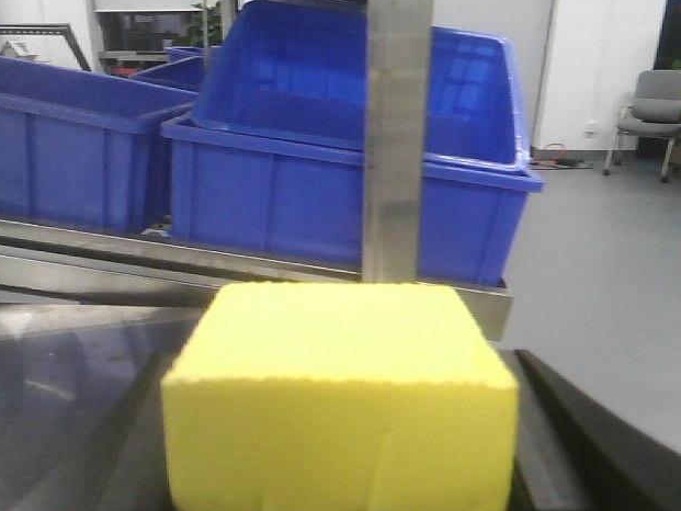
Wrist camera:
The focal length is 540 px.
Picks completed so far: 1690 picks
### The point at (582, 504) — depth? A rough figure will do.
Roughly 3 inches

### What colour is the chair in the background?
The chair in the background is grey.

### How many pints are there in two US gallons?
There are 16 US pints in two US gallons.

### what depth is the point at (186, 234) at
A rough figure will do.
Roughly 28 inches

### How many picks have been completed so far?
So far, 1690 picks have been completed.

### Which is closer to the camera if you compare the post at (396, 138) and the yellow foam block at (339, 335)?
The yellow foam block

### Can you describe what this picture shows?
A yellow block is close to the camera, with a metal post and large blue plastic bins behind it and a chair farther back in the room.

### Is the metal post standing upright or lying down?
Standing upright

